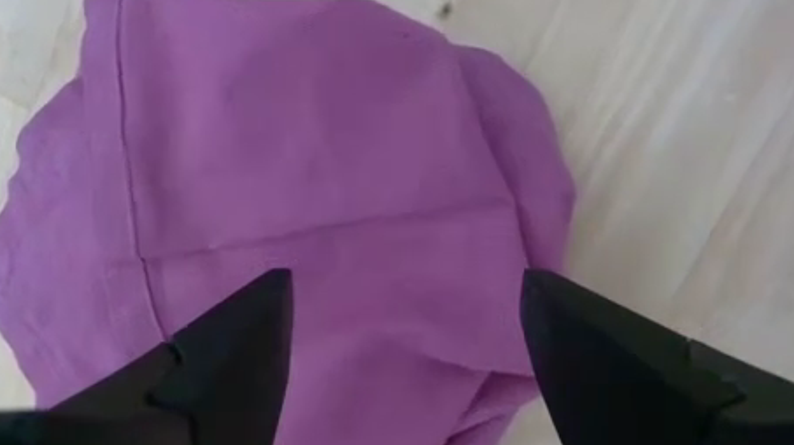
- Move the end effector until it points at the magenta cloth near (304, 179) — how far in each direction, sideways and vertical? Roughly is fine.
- left 26 mm, up 6 mm
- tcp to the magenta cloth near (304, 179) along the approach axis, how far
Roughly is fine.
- 55 mm
